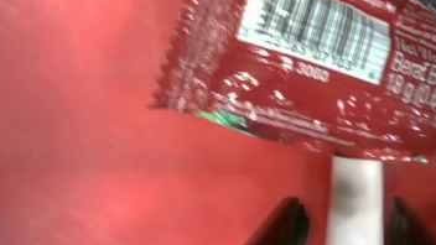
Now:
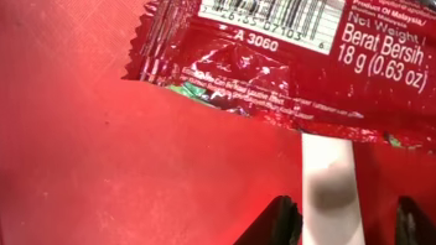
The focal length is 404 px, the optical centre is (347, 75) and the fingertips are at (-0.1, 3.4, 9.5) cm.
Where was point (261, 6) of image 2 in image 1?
[310, 32]
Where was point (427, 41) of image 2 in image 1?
out of view
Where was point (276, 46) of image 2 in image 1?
[326, 75]
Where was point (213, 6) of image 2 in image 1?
[256, 30]
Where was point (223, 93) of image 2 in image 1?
[262, 121]
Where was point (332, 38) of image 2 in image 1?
[382, 68]
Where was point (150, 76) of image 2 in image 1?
[180, 103]
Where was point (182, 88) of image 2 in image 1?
[216, 115]
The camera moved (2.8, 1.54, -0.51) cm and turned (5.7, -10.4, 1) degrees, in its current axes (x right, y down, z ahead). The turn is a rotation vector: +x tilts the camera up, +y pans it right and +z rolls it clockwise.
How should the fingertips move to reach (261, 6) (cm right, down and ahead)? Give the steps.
In image 1: (310, 32)
Lens distortion: small
Corrected for the turn = (310, 32) rotated by (-5.7, 10.4, -1) degrees = (383, 72)
Parallax in x = 383 - 261 = 122 px
Pixels from centre = 383 - 347 = 36 px
Depth = (focal length * move right - pixels from centre * move ahead) / parallax = (404 * 2.8 - 36 * (-0.51)) / 122 = (1131.2 - (-18.36)) / 122 = 1149.56 / 122 = 9.4 cm
Right of the camera = (x - centre x) * depth / focal length = (261 - 347) * 9.4 / 404 = -2.0 cm
Down from the camera = (y - centre y) * depth / focal length = (6 - 75) * 9.4 / 404 = -1.6 cm
Offset = (right, down, depth) - fingertips = (-2.0, -1.6, 9.4) - (-0.1, 3.4, 9.5) = (-1.9, -5.0, -0.1) cm
Between the fingers? no
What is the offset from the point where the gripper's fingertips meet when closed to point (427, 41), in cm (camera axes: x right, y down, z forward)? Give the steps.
In image 1: out of view, so can't triangulate
Estimated depth ≈ 10.0 cm
Right of the camera = (x - centre x) * depth / focal length = (427 - 347) * 10.0 / 404 = 2.0 cm
Down from the camera = (y - centre y) * depth / focal length = (41 - 75) * 10.0 / 404 = -0.8 cm
Offset = (right, down, depth) - fingertips = (2.0, -0.8, 10.0) - (-0.1, 3.4, 9.5) = (2.1, -4.2, 0.5) cm
Between the fingers? no
